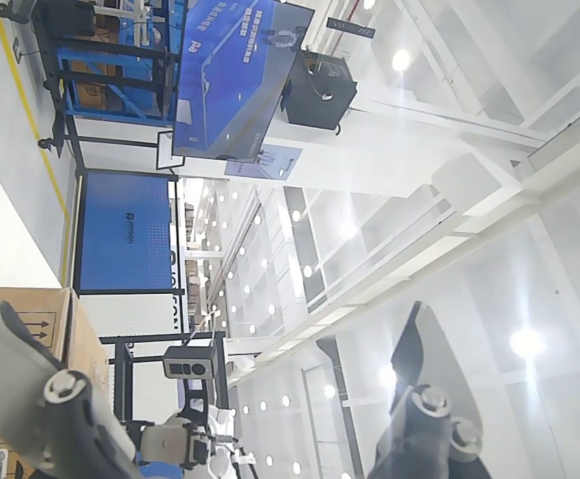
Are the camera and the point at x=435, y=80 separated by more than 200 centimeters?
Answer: yes
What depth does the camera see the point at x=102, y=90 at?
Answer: Looks like 308.9 centimeters.
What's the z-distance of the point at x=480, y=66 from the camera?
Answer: About 462.2 centimeters from the camera.
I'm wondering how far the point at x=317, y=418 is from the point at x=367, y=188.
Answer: Around 374.4 centimeters, point to point.
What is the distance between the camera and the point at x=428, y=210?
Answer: 534.0 centimeters, roughly.
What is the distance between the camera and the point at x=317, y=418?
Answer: Somewhere near 517.7 centimeters.
